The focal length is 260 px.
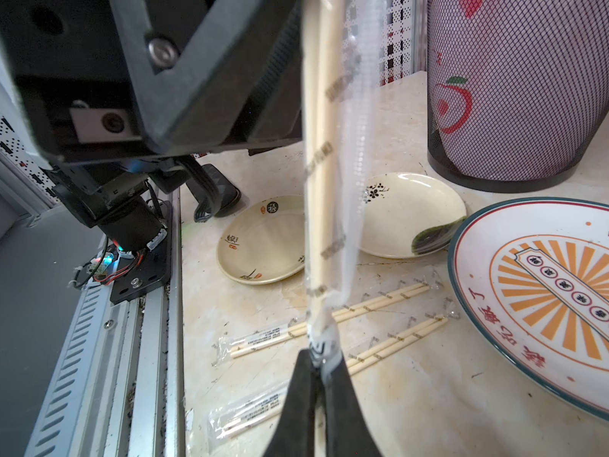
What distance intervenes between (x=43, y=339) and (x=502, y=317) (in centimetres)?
48.6

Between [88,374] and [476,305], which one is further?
[88,374]

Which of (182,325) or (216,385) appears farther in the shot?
(182,325)

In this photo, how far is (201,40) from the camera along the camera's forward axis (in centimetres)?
6.2

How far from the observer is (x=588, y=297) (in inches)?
7.92

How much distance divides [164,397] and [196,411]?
0.134ft

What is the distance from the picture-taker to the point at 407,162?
412 mm

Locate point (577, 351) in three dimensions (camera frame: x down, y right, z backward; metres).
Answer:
(0.084, 0.200, -0.178)

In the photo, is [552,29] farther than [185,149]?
Yes

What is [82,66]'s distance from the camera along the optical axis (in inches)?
3.11

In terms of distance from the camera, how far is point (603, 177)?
0.957 feet

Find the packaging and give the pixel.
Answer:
[356, 158]

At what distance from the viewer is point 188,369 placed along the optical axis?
0.250m

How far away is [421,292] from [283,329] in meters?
0.139

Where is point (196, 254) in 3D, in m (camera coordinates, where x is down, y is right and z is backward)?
(0.034, -0.151, -0.368)

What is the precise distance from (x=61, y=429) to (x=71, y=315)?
0.467ft

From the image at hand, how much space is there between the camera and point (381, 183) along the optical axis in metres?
0.368

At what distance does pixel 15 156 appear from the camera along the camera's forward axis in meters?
0.536
